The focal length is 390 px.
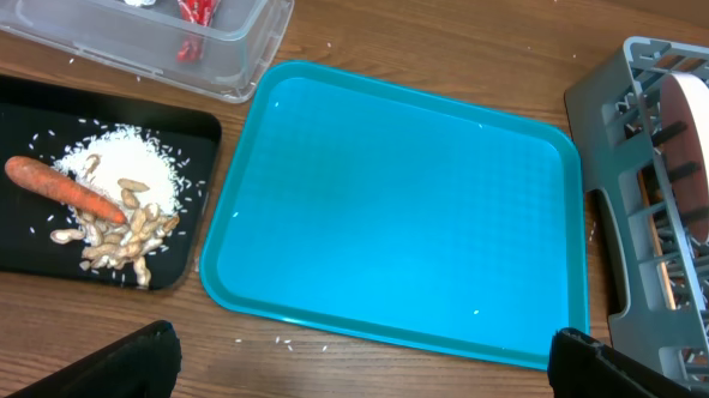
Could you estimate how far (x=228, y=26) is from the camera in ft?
1.627

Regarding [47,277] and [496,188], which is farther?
[496,188]

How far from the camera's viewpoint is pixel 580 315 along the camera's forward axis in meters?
0.412

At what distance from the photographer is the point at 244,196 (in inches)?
16.50

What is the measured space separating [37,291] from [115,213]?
0.095 metres

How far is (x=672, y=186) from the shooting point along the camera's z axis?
38.3cm

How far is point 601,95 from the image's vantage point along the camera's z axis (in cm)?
47.7

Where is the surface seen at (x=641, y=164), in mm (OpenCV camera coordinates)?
(313, -37, 414)

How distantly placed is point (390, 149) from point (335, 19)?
20.7 cm

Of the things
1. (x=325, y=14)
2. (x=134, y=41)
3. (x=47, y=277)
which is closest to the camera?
(x=47, y=277)

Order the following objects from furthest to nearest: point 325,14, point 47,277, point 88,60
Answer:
point 325,14, point 88,60, point 47,277

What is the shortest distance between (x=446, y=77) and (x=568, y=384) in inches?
19.34

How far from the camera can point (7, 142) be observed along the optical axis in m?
0.404

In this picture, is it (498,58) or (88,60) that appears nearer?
(88,60)

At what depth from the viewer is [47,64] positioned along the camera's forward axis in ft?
1.463

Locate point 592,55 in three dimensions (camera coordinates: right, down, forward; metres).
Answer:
(0.363, -0.219, 0.584)

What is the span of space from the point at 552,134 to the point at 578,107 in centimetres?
6.0

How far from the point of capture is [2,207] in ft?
1.247

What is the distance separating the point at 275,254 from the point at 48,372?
0.214 meters

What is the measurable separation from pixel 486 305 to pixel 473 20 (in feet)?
1.348

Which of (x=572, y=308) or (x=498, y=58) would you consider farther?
(x=498, y=58)

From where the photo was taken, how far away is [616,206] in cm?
43.7

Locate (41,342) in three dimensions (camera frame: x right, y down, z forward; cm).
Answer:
(-27.4, 12.6, 34.4)
